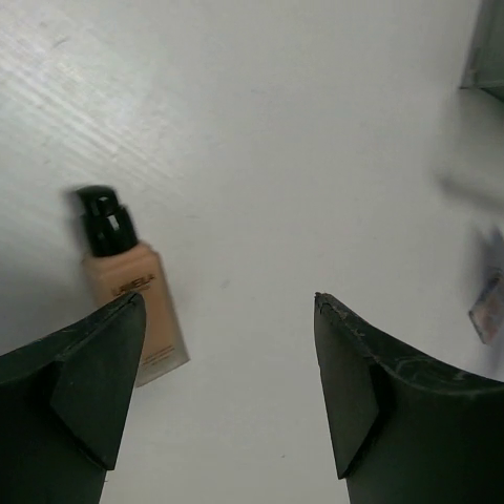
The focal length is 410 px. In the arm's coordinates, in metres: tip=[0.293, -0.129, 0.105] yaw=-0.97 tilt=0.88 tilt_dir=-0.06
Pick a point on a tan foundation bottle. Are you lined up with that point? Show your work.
Tan foundation bottle: at (121, 263)
Where the gripper would land if lowered straight down: (160, 269)
Error right in the picture: about -0.017 m
Error up in the picture: about 0.005 m
Picture right, in the arm's axes = (cos(yaw), sin(yaw)) = (cos(-0.97), sin(-0.97)) = (0.565, -0.825)
Picture up, in the arm's axes = (-sin(yaw), cos(yaw)) = (0.825, 0.565)
Move = error right * picture right + error up * picture up = -0.017 * (0.565, -0.825) + 0.005 * (0.825, 0.565) = (-0.005, 0.017) m
New position = tip + move = (0.293, -0.129) + (-0.005, 0.017) = (0.288, -0.112) m
Length of the move = sqrt((-0.005)^2 + 0.017^2) = 0.018 m
Lined up (within 0.02 m)? 0.018 < 0.02, so yes
